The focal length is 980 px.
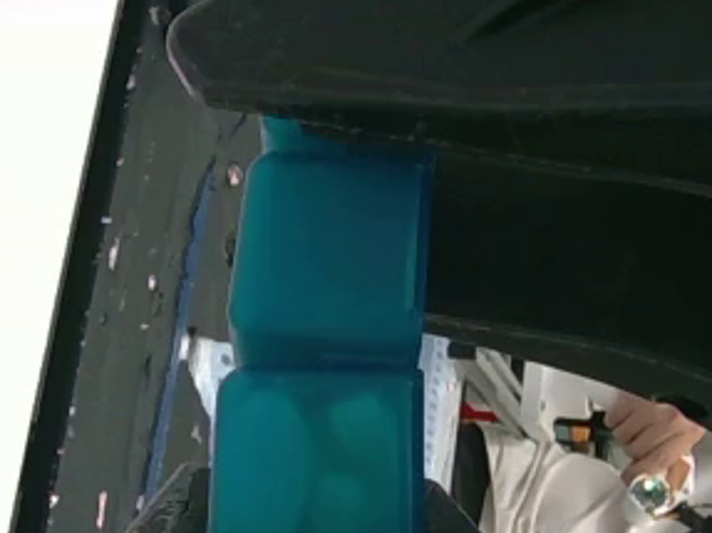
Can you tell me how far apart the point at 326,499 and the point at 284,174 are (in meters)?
0.04

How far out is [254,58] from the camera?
0.393 ft

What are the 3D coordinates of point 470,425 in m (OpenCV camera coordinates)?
(0.125, 0.176, 1.068)

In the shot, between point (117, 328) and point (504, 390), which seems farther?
point (504, 390)

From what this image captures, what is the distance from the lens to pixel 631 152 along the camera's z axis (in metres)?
0.11

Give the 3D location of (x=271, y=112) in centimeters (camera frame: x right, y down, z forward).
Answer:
(-1.0, -1.8, 12.0)

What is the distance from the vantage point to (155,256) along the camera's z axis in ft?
1.25

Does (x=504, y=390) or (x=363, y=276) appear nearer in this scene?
(x=363, y=276)

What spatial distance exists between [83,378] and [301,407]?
9.73 inches

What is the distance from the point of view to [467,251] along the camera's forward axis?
0.529ft

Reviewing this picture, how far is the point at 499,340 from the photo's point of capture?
158mm

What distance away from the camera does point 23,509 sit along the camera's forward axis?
1.016 feet

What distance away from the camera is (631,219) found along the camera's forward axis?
6.44 inches

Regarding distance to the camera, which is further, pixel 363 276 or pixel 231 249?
pixel 231 249

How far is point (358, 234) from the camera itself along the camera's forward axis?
0.12 meters

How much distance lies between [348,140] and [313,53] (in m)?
0.01

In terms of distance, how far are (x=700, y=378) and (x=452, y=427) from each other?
2.352 feet

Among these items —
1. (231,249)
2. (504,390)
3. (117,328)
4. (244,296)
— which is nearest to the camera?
(244,296)

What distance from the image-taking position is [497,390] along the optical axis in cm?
96.6

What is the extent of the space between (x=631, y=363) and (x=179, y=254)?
0.882 feet

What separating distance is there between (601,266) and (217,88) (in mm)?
73

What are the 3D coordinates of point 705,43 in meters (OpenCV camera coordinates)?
(0.040, -0.025, 0.114)

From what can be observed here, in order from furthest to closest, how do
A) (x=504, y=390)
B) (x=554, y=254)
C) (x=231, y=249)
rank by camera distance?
1. (x=504, y=390)
2. (x=231, y=249)
3. (x=554, y=254)
